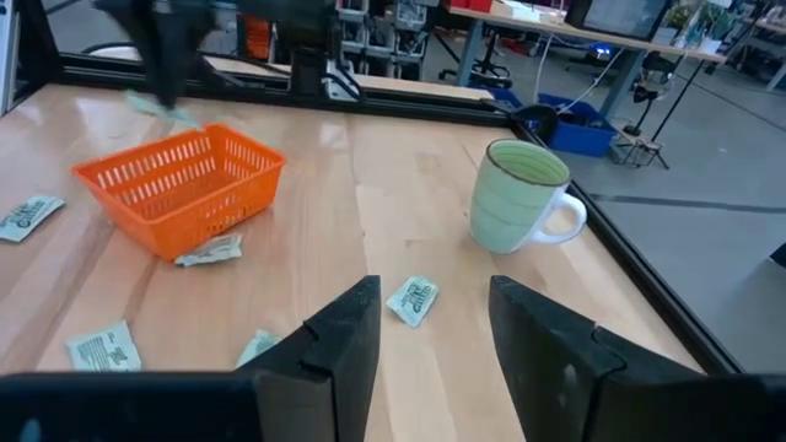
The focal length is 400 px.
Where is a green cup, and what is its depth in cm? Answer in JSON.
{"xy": [516, 195], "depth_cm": 38.0}
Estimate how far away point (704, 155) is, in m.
3.079
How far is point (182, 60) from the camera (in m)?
0.302
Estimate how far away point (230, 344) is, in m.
0.302
